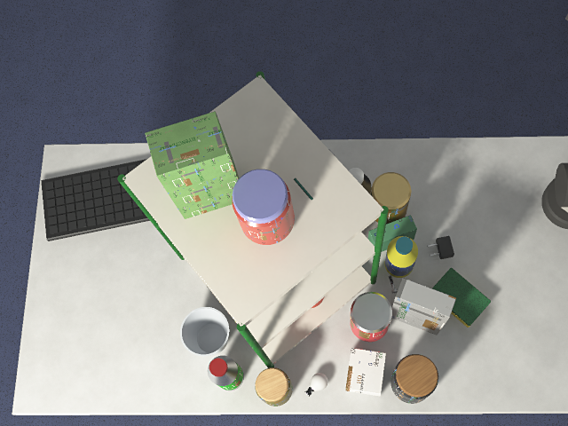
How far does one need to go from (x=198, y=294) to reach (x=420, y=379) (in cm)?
46.3

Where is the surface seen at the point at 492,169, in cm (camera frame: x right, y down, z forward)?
(42.0, -8.7, 151.5)

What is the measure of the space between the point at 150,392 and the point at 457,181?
72.4 centimetres

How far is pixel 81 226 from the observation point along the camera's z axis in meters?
1.525

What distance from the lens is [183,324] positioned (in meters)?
1.382

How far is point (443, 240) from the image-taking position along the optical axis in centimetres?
145.7

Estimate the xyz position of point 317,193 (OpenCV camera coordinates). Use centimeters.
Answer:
(4.7, -2.7, 106.6)

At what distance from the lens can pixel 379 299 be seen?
133.9cm

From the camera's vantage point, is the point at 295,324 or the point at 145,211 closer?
the point at 145,211

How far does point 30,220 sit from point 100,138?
345 mm

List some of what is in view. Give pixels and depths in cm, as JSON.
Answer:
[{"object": "box", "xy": [366, 372], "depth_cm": 136.7}, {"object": "bottle", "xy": [401, 256], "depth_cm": 135.6}, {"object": "jar", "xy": [273, 387], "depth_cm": 132.0}, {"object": "cup", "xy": [205, 331], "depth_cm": 145.2}]

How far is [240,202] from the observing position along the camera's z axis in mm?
956

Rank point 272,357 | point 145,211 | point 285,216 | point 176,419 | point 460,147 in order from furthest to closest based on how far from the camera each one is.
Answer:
point 176,419
point 460,147
point 272,357
point 145,211
point 285,216

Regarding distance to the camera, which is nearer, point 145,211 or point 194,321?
point 145,211

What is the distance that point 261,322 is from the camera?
1.226 m

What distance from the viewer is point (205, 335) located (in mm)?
1450

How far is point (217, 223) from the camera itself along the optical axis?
106.3cm

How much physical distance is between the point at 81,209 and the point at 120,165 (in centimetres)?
11.9
